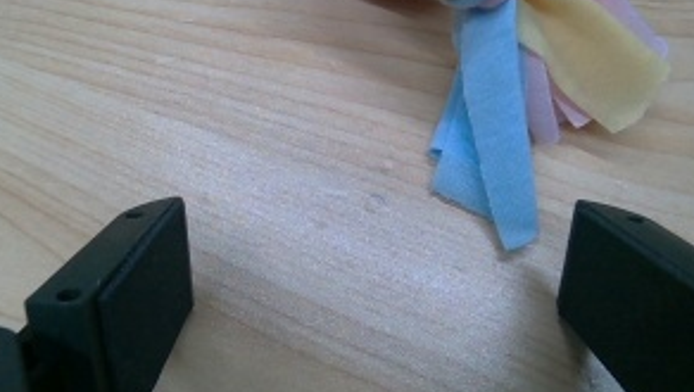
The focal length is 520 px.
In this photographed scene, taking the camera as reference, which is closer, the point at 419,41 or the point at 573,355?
the point at 573,355

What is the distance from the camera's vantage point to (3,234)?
0.347 ft

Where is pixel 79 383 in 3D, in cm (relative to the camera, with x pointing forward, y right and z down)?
(6.0, -3.2, 2.2)

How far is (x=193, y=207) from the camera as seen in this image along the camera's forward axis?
11.0 centimetres

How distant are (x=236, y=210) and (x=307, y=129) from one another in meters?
0.03

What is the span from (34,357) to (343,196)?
67 millimetres

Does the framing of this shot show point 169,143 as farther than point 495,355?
Yes

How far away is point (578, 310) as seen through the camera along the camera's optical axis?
8.8cm

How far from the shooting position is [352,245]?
0.350ft

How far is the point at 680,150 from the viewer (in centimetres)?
12.1

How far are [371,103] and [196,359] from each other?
0.07 m

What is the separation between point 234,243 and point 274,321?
19 millimetres

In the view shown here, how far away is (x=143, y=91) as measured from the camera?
12.6 cm

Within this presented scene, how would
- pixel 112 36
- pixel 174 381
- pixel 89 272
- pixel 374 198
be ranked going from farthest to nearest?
pixel 112 36
pixel 374 198
pixel 174 381
pixel 89 272

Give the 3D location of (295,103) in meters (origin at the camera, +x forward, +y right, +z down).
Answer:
(0.125, -0.012, -0.022)

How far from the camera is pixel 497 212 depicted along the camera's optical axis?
106 mm

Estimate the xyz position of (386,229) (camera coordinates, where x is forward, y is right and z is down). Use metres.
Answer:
(0.109, 0.008, 0.007)

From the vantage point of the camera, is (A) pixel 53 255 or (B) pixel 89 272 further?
(A) pixel 53 255

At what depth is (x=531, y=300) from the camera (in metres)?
0.10

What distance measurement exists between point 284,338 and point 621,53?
0.09 m

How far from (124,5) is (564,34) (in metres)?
0.11

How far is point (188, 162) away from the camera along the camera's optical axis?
116mm

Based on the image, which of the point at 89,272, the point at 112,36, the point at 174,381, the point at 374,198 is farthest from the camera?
the point at 112,36
